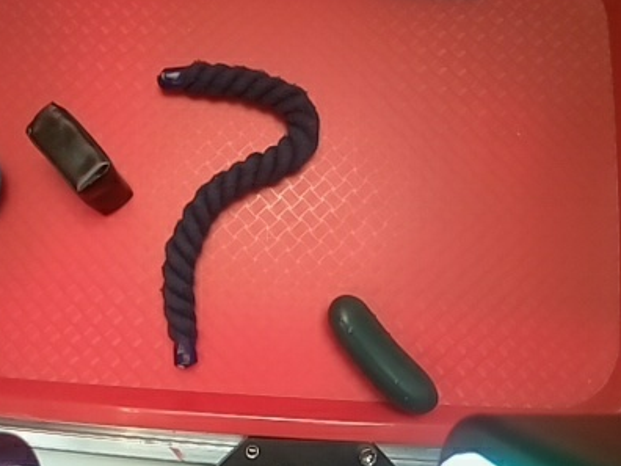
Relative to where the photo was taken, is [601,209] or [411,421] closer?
[411,421]

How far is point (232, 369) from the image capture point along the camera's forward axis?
270 mm

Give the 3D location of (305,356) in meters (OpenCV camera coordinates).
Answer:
(-0.002, 0.066, 0.276)

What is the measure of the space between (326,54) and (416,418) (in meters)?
0.206

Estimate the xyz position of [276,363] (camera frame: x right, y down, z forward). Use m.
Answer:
(-0.017, 0.069, 0.273)

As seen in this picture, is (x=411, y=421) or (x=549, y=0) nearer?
(x=411, y=421)

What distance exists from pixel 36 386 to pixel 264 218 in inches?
6.05

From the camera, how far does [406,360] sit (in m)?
0.265

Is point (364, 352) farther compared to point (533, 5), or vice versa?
point (533, 5)

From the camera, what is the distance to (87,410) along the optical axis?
24.7cm

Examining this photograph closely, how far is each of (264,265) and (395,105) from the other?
0.118 metres

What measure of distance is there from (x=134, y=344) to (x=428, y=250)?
0.168m

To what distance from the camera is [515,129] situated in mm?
313

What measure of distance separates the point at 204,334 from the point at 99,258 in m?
0.072

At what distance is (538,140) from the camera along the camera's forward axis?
1.030 feet

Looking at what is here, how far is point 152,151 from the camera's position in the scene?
0.937ft

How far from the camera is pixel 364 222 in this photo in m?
0.292

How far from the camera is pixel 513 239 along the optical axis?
0.989ft

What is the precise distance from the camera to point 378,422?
263 millimetres

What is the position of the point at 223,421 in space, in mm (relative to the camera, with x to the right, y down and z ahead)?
(-43, 95, 254)

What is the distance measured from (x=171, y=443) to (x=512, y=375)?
7.39 inches
